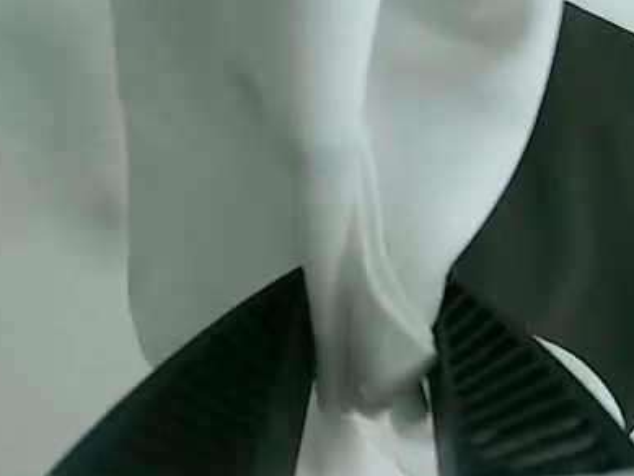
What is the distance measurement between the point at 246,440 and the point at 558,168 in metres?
0.213

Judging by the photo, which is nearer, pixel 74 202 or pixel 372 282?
pixel 372 282

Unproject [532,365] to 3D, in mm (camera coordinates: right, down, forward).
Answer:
(30, 18, 102)

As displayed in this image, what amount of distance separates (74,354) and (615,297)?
0.677ft

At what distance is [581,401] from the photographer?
9.4 cm

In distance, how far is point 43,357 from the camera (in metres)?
0.280

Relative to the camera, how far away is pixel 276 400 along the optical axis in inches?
4.00

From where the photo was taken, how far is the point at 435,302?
0.124 m

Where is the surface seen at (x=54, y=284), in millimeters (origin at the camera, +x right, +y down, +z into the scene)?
(-92, 16, 278)

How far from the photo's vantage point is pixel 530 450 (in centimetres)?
8.7

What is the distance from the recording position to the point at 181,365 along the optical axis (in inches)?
4.13

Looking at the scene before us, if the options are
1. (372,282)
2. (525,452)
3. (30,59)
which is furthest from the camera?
(30,59)

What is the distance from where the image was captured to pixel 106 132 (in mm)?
275

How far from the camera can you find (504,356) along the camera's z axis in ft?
0.346

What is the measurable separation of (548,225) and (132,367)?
0.164 meters

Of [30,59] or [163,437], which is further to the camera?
[30,59]

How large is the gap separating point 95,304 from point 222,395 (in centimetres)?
19.2

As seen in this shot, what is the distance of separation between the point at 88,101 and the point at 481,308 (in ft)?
0.651

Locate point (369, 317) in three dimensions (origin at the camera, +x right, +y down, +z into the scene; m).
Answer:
(0.009, 0.013, 0.126)

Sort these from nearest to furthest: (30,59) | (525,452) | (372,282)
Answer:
1. (525,452)
2. (372,282)
3. (30,59)

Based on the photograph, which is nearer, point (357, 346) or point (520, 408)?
point (520, 408)

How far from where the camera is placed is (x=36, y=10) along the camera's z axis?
10.50 inches
